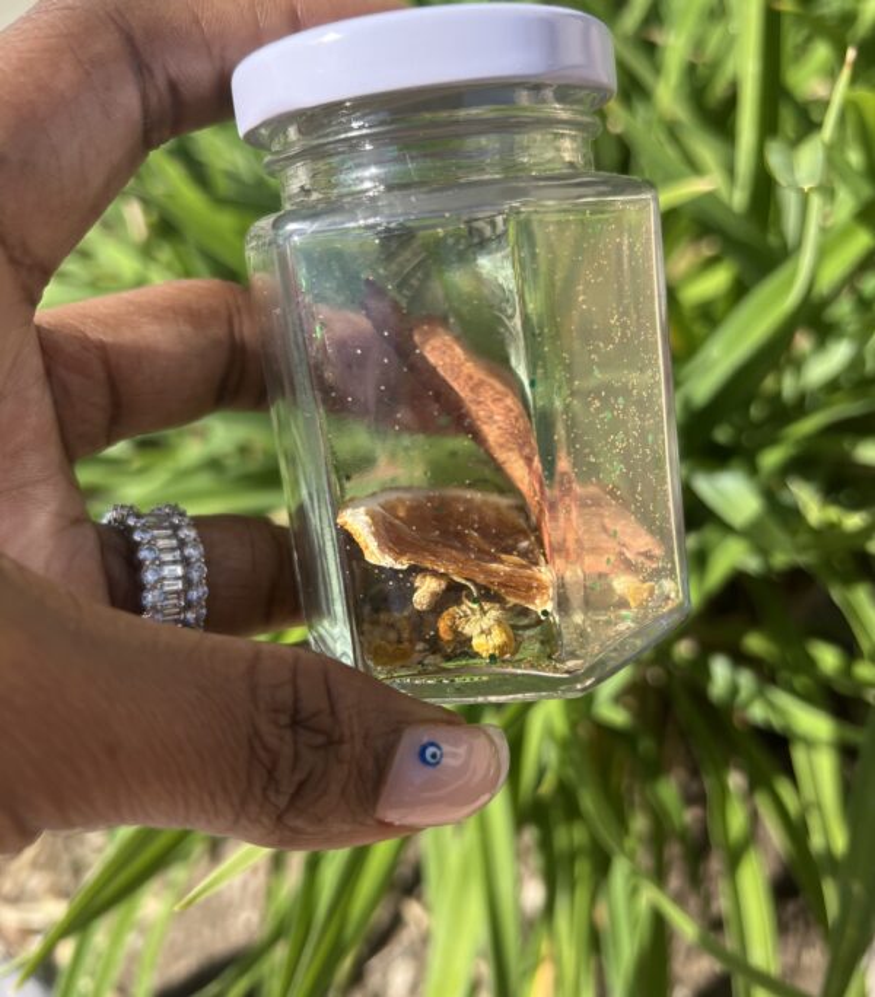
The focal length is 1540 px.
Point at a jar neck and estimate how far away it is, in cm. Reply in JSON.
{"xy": [432, 140], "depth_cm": 16.8}
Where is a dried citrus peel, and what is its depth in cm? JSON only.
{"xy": [454, 540], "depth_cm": 17.2}
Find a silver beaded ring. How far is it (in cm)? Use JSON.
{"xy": [166, 563], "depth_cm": 20.0}
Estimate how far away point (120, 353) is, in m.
0.222
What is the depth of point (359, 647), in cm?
17.9
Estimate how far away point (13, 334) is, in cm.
19.6
